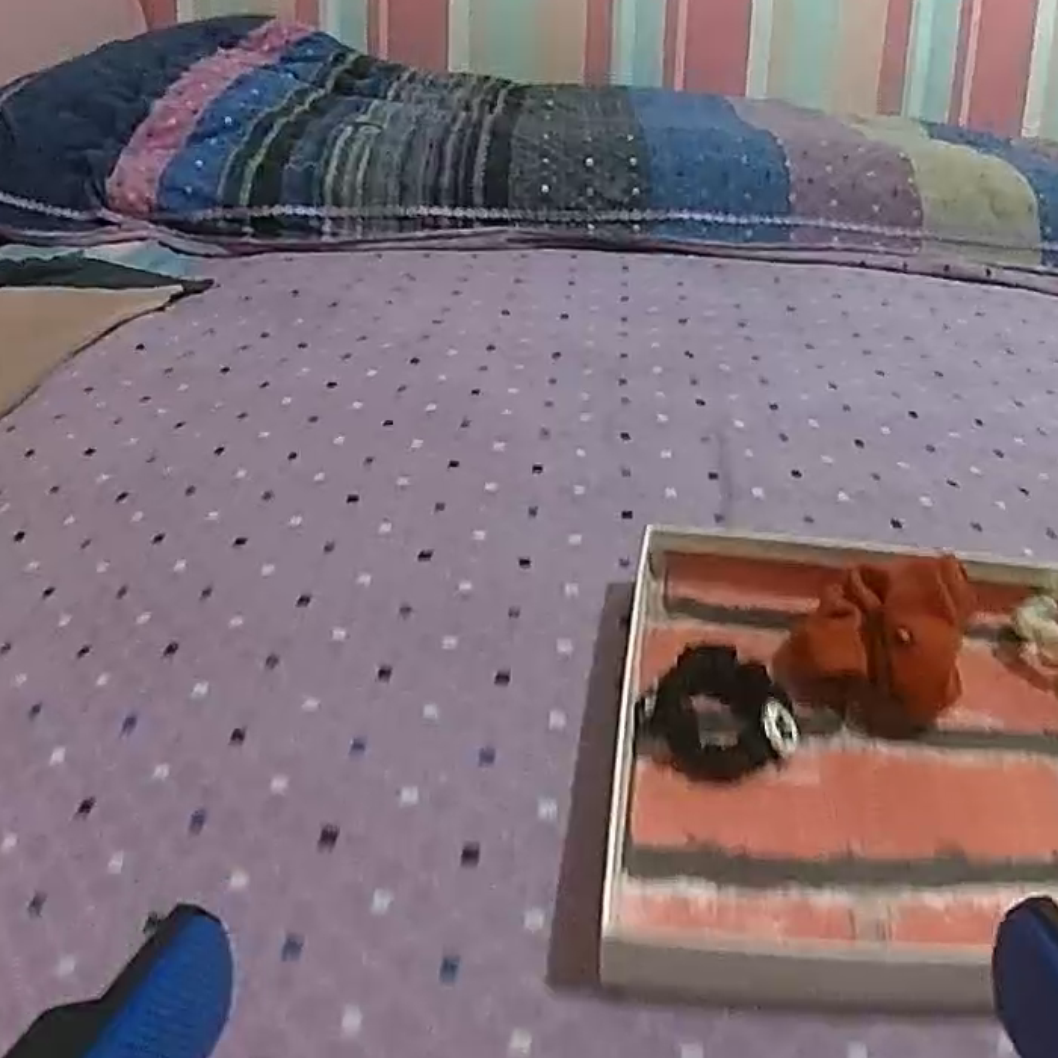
Prompt: Turning the camera which way, right or left, would succeed in moving the black scrunchie toward the centre of the frame?
Response: Right.

Prompt: Does the left half of the photo contain more or less of the black scrunchie than the right half?
Response: Less.

